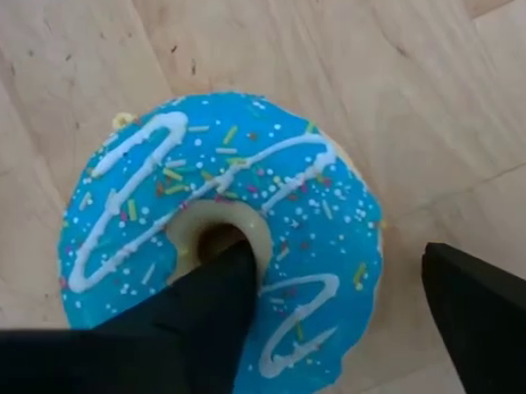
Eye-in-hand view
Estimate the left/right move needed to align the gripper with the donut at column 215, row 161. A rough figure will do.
left by 29 mm
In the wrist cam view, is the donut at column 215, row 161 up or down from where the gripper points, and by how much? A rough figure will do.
up by 34 mm
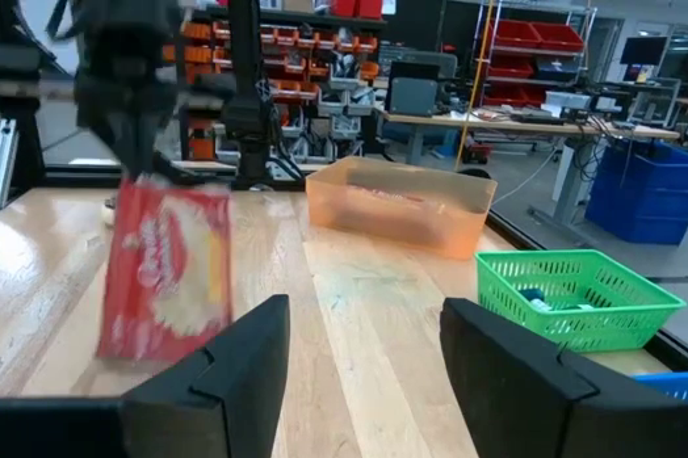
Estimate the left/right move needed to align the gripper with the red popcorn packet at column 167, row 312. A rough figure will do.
left by 132 mm
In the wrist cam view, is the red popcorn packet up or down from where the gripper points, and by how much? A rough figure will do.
down by 115 mm
